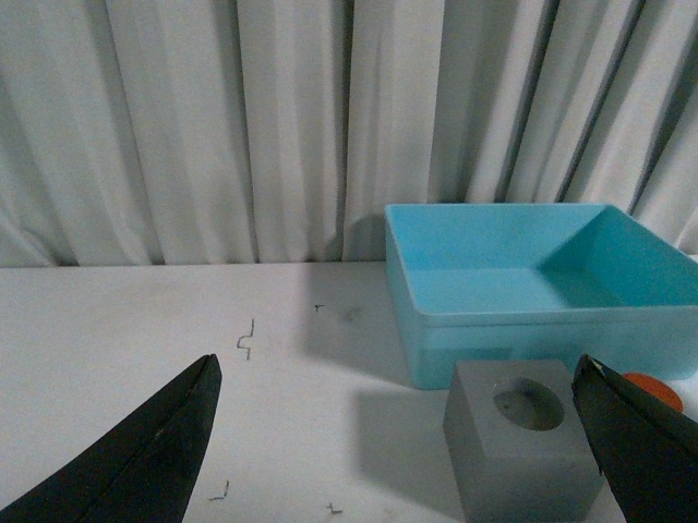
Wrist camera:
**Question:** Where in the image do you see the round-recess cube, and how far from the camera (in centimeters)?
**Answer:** (525, 453), 27.5cm

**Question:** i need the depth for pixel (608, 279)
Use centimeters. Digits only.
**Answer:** 58.0

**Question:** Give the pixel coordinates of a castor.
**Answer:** not in view

